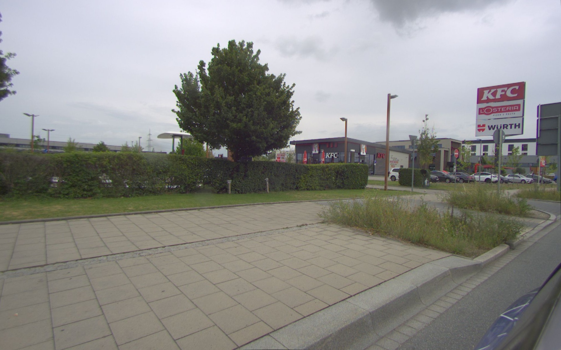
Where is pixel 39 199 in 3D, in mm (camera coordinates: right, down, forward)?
(-6729, 753, 8205)

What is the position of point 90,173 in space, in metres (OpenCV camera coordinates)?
(-5.90, 0.05, 9.19)

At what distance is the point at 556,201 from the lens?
14999mm

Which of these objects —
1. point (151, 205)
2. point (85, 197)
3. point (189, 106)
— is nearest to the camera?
point (151, 205)

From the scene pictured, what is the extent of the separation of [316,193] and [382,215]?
21.1ft

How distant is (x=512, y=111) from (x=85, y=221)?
253 feet

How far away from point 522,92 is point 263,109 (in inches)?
2795

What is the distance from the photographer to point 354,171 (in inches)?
676

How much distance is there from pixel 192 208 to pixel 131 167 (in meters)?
3.95

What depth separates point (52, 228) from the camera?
512 centimetres

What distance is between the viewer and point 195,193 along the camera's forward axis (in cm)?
1091

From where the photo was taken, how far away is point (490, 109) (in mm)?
63085

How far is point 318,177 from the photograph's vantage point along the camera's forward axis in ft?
53.7

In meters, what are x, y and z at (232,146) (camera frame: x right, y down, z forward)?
(-1.87, -1.00, 12.16)

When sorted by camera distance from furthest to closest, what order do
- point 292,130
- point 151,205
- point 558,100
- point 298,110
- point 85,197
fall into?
point 558,100
point 298,110
point 292,130
point 85,197
point 151,205

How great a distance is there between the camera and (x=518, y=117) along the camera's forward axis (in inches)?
2346

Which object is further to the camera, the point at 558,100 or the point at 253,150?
the point at 558,100

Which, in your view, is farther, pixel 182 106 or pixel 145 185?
pixel 182 106

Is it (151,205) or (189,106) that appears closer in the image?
(151,205)

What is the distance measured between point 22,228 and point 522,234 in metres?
10.4

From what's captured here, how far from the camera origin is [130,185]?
10.0 metres

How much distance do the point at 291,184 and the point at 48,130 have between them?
153 ft

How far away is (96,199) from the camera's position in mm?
8384
